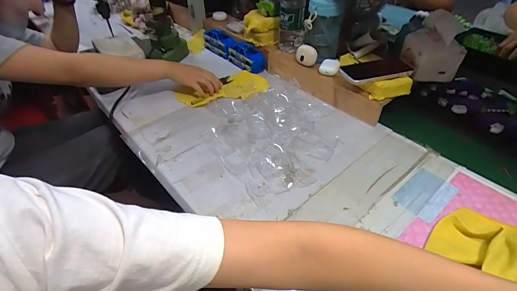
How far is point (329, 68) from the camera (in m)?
0.70
